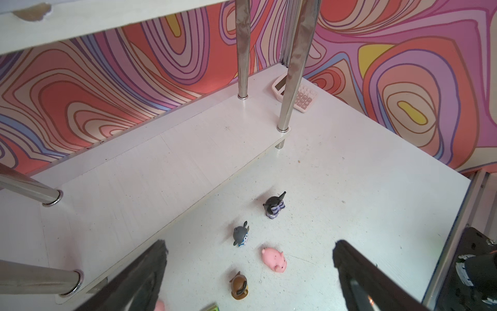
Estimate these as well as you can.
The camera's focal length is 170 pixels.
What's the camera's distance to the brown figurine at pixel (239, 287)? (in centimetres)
It's roughly 27.3 cm from the lens.

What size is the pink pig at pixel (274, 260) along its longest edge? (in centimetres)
About 4.7 cm, I think.

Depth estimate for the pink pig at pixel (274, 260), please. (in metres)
The pink pig at pixel (274, 260) sits about 0.311 m away.

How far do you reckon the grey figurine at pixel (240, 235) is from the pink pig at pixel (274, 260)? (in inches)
2.8 in

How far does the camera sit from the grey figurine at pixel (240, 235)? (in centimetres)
Around 31.9 cm.

